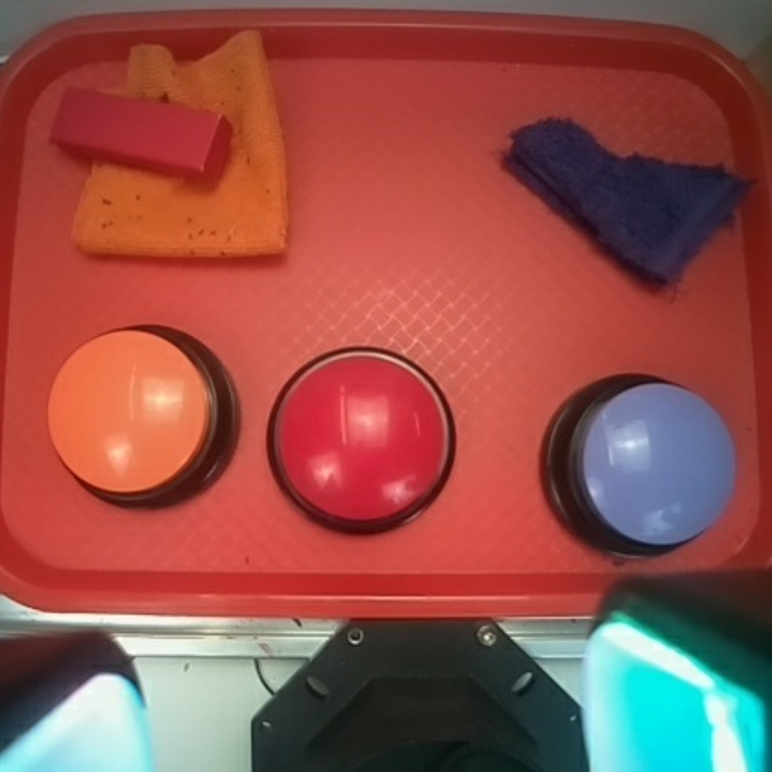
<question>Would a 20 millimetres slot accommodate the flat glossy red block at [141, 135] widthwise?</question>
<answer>No</answer>
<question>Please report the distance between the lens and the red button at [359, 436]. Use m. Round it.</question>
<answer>0.26</answer>
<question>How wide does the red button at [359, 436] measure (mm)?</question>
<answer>80</answer>
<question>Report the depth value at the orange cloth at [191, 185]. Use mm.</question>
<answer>285</answer>
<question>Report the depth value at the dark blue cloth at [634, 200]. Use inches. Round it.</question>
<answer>11</answer>
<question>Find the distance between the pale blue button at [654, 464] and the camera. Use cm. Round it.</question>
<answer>25</answer>
